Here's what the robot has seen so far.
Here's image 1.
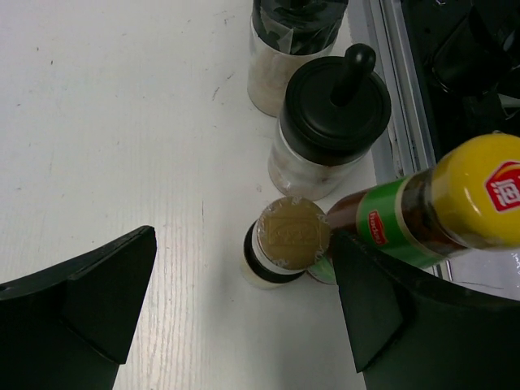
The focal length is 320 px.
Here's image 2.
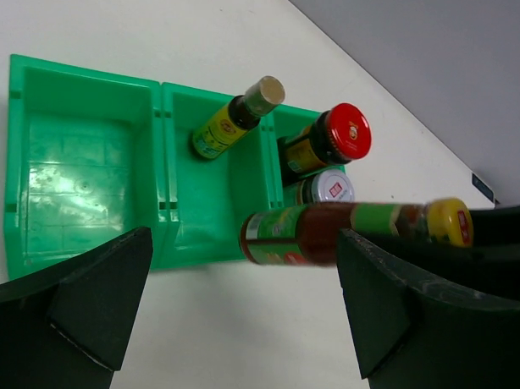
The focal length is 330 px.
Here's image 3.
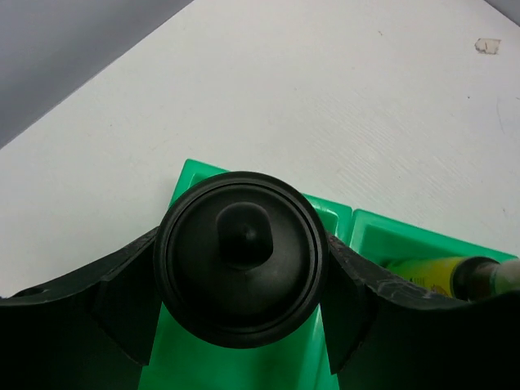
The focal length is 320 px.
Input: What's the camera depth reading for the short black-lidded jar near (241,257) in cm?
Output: roughly 8.6 cm
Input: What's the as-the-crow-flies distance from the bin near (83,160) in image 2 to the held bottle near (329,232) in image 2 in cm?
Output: roughly 26.2 cm
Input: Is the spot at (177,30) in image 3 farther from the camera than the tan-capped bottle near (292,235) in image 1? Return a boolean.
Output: true
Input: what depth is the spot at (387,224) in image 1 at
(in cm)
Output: roughly 12.3 cm
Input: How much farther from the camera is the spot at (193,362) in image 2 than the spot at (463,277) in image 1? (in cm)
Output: 9.7 cm
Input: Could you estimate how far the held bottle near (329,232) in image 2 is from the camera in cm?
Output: roughly 23.1 cm
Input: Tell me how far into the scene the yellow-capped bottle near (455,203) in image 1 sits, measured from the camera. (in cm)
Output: roughly 9.0 cm
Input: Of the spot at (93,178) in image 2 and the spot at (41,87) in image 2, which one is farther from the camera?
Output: the spot at (93,178) in image 2
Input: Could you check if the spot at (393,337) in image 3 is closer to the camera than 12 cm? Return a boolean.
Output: true
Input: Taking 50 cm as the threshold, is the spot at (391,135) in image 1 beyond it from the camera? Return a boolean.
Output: false
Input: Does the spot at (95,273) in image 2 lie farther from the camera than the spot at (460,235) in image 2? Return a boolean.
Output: false
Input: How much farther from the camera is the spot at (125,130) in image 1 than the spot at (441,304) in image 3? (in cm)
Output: 22.5 cm
